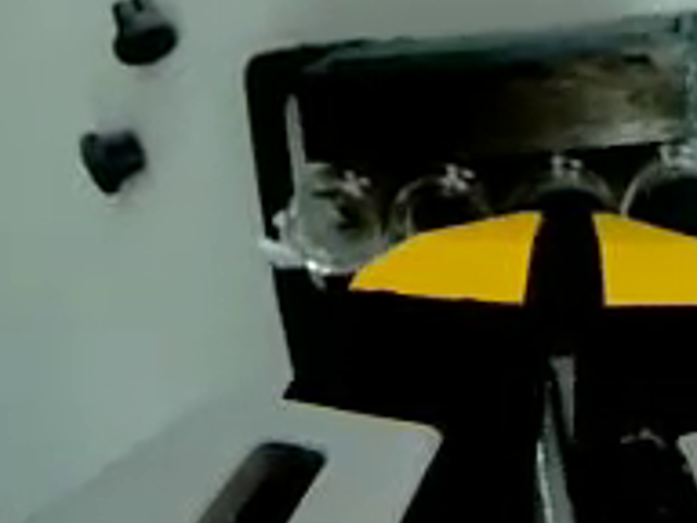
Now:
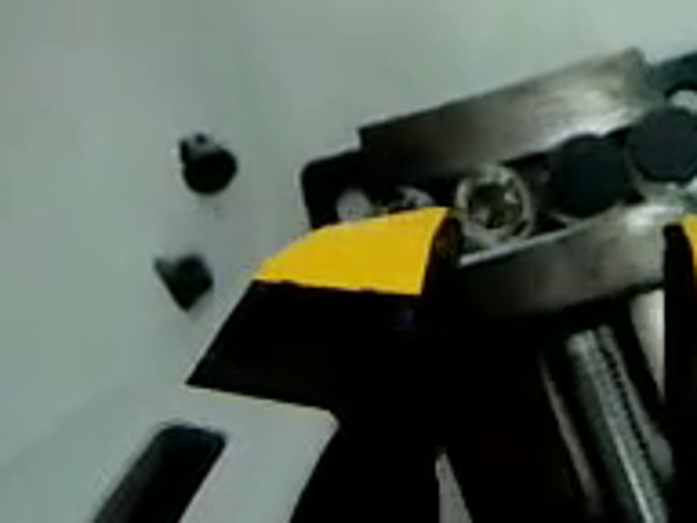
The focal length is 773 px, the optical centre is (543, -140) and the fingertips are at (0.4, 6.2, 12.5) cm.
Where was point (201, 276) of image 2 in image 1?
[133, 160]
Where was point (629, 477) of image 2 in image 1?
[544, 485]
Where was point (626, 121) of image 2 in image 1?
[639, 138]
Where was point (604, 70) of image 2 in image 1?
[631, 63]
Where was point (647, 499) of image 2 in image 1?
[556, 507]
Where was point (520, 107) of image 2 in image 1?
[521, 88]
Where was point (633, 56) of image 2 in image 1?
[672, 37]
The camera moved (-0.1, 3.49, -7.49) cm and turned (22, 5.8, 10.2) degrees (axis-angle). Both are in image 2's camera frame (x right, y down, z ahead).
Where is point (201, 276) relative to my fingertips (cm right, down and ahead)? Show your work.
Same point in image 1: (133, 160)
Lens distortion: significant, but it mostly cancels in the depth
Corrected for the turn = (133, 160) rotated by (-22, -5.8, -10.2) degrees = (-10, 746)
Disparity in y = 746 - 276 = 470 px
Pixels from centre = 746 - (-140) = 886 px
Depth = (focal length * move down - pixels from centre * move ahead) / disparity = (773 * 3.49 - 886 * (-7.49)) / 470 = (2697.77 - (-6636.14)) / 470 = 9333.91 / 470 = 19.9 cm
Right of the camera ≈ -10.6 cm
Down from the camera ≈ 13.0 cm
Offset = (right, down, depth) - fingertips = (-10.6, 13.0, 19.9) - (0.4, 6.2, 12.5) = (-11.0, 6.8, 7.4) cm
Between the fingers? no
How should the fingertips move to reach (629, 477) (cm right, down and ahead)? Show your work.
Same point in image 1: (544, 485)
Lens distortion: too large to triangulate
Estimated depth ≈ 14.5 cm
Right of the camera ≈ 2.1 cm
Down from the camera ≈ 15.2 cm
Offset = (right, down, depth) - fingertips = (2.1, 15.2, 14.5) - (0.4, 6.2, 12.5) = (1.7, 9.0, 2.0) cm
Between the fingers? no
